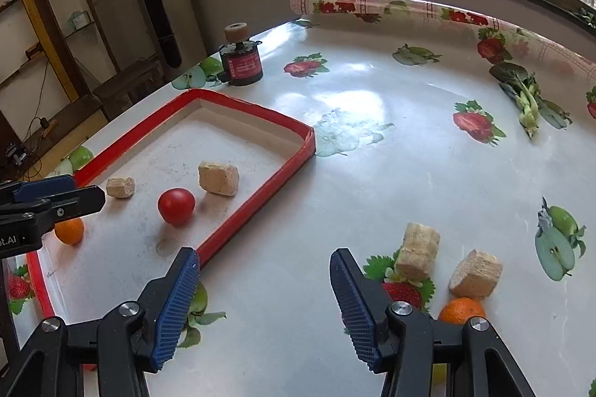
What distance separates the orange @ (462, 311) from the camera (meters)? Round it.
0.13
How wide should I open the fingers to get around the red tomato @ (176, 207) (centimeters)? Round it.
3
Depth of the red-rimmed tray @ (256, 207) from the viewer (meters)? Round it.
0.23
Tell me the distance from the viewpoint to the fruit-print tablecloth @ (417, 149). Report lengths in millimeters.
262
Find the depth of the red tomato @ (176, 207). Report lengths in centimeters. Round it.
24
